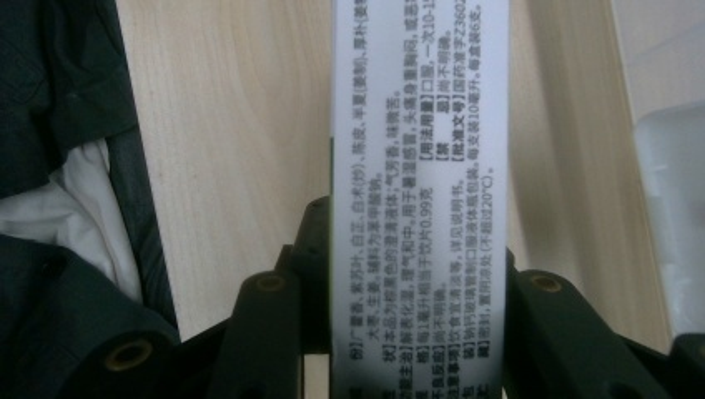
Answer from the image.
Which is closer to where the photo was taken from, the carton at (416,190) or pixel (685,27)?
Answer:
carton at (416,190)
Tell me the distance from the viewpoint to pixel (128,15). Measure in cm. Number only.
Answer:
15.9
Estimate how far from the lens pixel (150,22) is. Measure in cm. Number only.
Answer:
15.9
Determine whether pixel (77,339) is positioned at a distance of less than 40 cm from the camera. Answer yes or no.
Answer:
yes
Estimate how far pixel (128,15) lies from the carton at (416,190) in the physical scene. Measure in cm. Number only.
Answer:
16.7
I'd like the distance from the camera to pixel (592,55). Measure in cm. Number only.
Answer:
15.9
